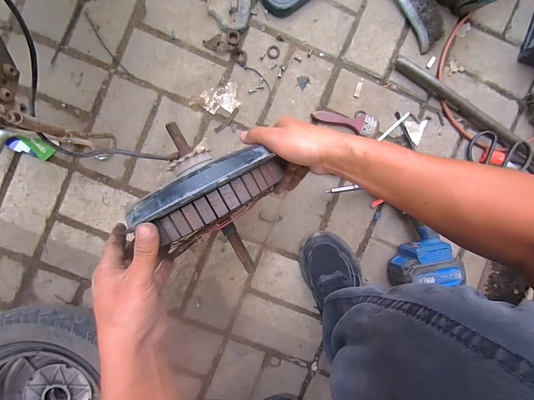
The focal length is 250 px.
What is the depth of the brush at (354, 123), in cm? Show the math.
Edge pixels: (311, 113), (378, 129)
Actual span across the line of sight ≈ 13.8 cm
Apparent span = √((378 − 311)² + (129 − 113)²) = 69 px
Distance = focal length × actual span ÷ apparent span = 250 × 13.8 ÷ 69 = 50.0 cm
